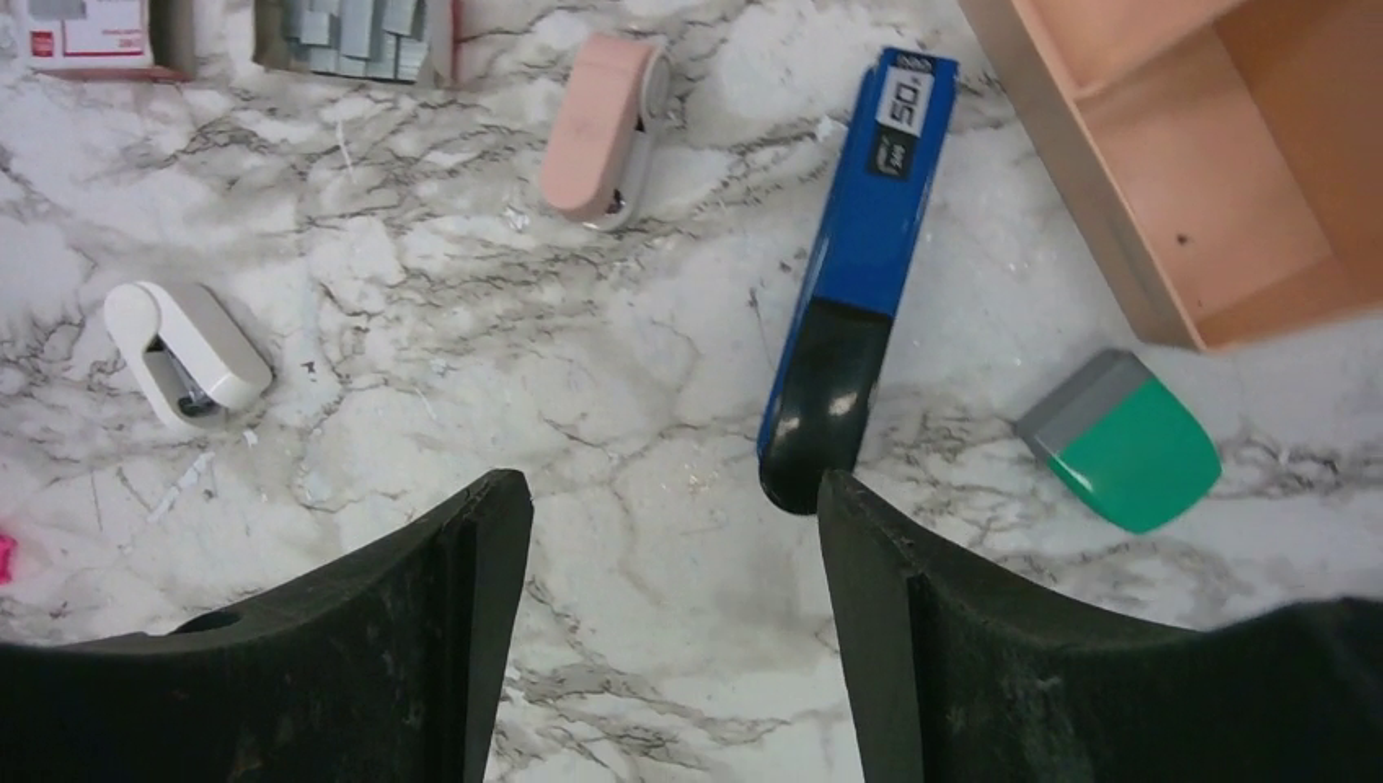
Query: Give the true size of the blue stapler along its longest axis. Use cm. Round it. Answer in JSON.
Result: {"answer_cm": 14}
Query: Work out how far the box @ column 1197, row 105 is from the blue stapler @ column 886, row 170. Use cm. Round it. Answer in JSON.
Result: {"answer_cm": 11}
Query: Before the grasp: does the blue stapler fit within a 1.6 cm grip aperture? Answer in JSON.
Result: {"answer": false}
